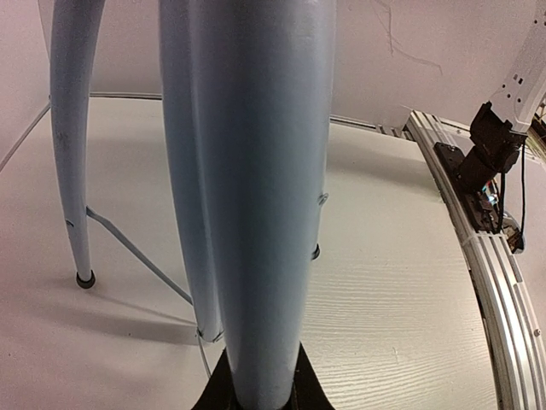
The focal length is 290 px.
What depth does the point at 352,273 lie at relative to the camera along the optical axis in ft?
1.021

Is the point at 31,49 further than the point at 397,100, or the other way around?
the point at 397,100

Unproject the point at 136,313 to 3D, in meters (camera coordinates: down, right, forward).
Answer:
(0.109, -0.124, 0.246)

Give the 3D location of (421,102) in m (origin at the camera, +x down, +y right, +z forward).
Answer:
(-0.203, 0.323, 0.520)

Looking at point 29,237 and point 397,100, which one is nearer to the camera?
point 29,237

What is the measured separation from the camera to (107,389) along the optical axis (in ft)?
0.637

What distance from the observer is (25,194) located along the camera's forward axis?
0.997 ft

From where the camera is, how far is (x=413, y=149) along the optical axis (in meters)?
0.496

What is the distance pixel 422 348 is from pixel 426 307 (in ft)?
0.169

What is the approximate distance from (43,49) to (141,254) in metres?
0.464

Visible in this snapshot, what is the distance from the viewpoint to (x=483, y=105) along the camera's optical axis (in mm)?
338

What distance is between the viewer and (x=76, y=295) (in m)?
0.242

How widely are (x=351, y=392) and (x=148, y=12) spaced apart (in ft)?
1.927

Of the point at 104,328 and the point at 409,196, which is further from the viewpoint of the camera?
the point at 409,196

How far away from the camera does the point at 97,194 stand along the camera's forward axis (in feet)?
1.070

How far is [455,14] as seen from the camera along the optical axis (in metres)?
0.364

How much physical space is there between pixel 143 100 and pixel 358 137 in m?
0.386
